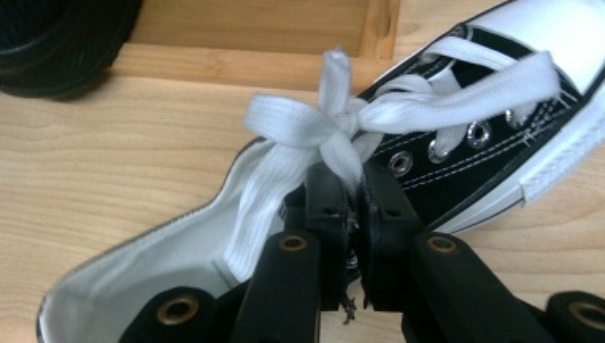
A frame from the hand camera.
- front-most of the spot at pixel <527, 127>, the spot at pixel <123, 126>: the spot at pixel <527, 127>
- the spot at pixel <96, 21> camera range: 22.3 centimetres
- the spot at pixel <69, 89> depth: 22.5 centimetres
- depth reading for the spot at pixel <27, 154>: 24.2 centimetres
- the spot at pixel <145, 169> range from camera: 22.0 centimetres
- the spot at pixel <46, 110>–the spot at pixel <145, 169> distance: 9.9 centimetres
- the spot at pixel <46, 110> camera distance: 25.1 centimetres
